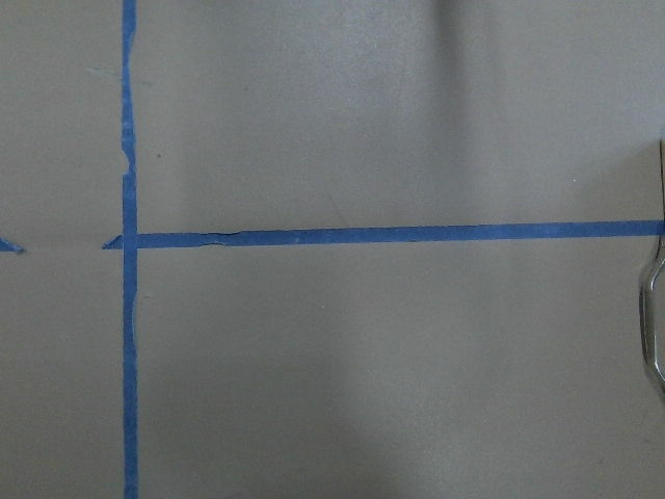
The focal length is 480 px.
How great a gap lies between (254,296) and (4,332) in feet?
0.572

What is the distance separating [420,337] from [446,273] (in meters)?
0.045

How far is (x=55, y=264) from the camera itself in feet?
1.078

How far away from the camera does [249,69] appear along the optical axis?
12.84 inches

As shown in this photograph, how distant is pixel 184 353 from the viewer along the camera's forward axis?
1.063ft

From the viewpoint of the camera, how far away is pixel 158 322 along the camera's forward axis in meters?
0.325

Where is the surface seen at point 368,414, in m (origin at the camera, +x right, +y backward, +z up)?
(0.023, -0.319, -0.110)

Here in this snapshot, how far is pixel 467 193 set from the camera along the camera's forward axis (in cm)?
31.9

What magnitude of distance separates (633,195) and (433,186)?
13.0cm

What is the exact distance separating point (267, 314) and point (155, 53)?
19.4cm

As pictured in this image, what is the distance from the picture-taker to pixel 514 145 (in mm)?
319

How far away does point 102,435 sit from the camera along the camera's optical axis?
1.066 feet

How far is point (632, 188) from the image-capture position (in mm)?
315

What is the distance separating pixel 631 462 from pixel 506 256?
0.513 feet

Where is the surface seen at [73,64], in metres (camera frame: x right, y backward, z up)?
(-0.180, -0.331, 0.126)

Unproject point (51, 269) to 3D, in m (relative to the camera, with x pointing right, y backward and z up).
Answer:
(-0.193, -0.328, -0.015)

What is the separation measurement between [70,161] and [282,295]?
0.173 meters

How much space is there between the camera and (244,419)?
322 millimetres
